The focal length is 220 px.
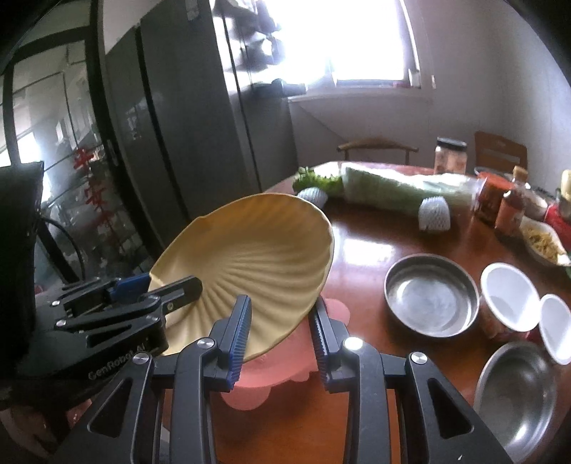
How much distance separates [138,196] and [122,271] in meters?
0.53

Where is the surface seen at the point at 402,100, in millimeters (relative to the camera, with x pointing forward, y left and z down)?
(959, -714, -859)

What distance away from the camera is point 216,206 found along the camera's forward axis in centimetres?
106.8

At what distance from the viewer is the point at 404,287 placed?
0.26 m

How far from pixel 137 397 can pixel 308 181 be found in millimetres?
470

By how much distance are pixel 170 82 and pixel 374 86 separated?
1116mm

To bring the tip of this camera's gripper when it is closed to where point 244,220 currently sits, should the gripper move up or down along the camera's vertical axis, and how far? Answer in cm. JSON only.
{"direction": "up", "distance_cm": 5.6}

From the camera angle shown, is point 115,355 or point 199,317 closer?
point 115,355

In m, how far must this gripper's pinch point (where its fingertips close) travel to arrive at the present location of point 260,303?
0.01

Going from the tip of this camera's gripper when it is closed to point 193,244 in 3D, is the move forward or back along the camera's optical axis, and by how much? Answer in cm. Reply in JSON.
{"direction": "forward", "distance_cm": 5.7}

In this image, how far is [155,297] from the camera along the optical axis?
0.12 metres

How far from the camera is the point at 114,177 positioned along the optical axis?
116.7 centimetres

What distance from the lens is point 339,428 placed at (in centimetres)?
14.5

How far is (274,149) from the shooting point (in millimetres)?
1094

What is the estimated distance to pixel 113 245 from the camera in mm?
1268

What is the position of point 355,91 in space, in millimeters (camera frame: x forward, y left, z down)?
(1039, -445, -920)

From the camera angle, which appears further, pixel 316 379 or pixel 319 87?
pixel 319 87

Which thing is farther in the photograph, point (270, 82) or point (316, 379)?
point (270, 82)

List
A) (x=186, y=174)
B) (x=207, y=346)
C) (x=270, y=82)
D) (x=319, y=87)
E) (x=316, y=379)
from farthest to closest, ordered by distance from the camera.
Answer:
1. (x=319, y=87)
2. (x=186, y=174)
3. (x=270, y=82)
4. (x=316, y=379)
5. (x=207, y=346)

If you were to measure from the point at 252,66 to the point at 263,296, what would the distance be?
108.6 cm

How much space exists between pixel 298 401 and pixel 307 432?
3.6 cm

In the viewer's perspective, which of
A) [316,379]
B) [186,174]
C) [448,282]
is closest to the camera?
[316,379]

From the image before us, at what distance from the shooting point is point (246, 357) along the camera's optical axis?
0.303 ft

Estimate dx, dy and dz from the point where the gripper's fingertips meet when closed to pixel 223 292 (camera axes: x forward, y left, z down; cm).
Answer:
(2.3, 4.3, -0.2)

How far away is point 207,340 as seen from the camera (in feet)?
0.26

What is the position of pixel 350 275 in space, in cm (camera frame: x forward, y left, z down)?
(30.2, -9.8, 4.5)

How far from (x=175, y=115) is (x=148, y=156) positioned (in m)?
0.36
